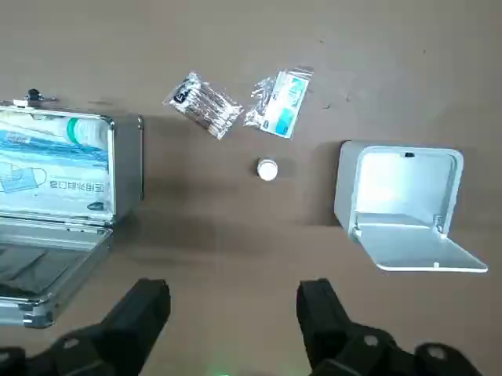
Considering the gripper fingers open to 3 inches, is the small white medicine bottle too wide to fit between them?
=> no
Measured against the open grey waste bin located at column 392, row 206, does the open metal medical kit sit left or right in the frame?
=> left
Toward the open metal medical kit: must the small white medicine bottle shift left or right in the frame?
=> left
